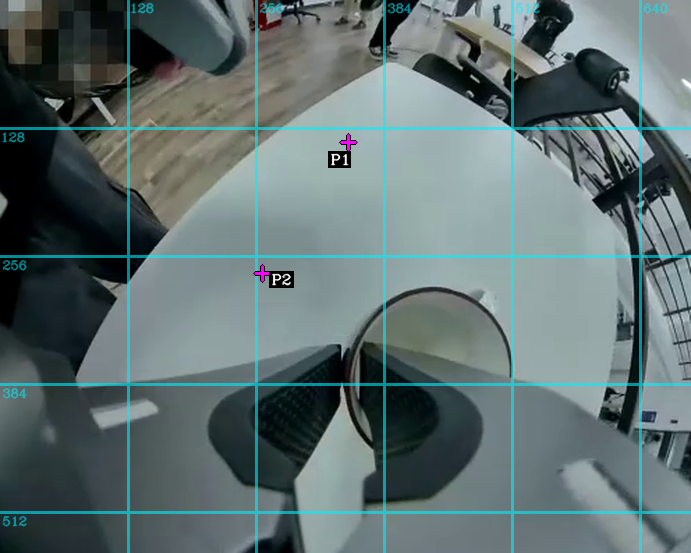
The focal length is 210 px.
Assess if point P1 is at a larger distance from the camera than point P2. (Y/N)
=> Y
